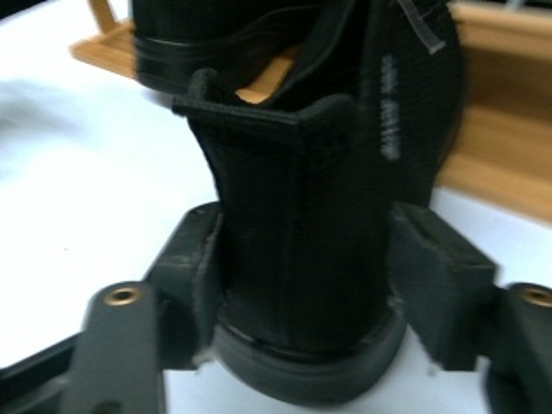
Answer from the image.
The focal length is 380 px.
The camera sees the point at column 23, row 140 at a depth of 27 centimetres.
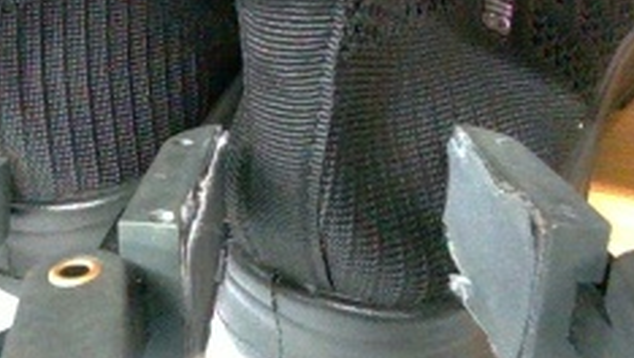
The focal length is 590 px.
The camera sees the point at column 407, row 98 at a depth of 10 centimetres.
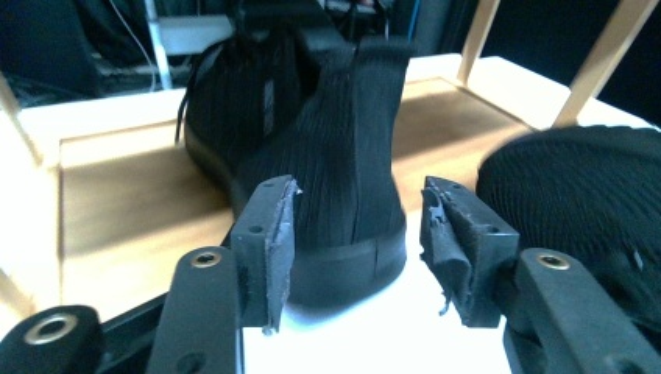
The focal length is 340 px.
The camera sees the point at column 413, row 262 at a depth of 22 centimetres.
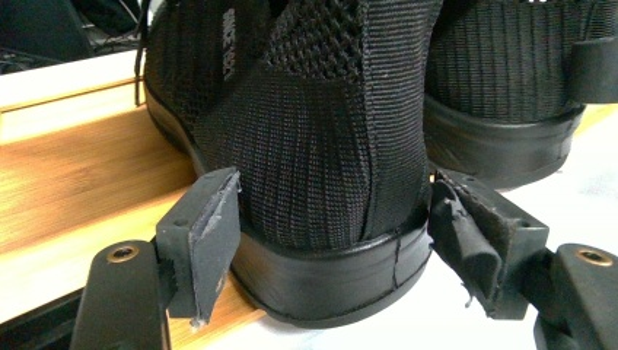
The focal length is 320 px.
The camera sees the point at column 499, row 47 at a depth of 13 centimetres.
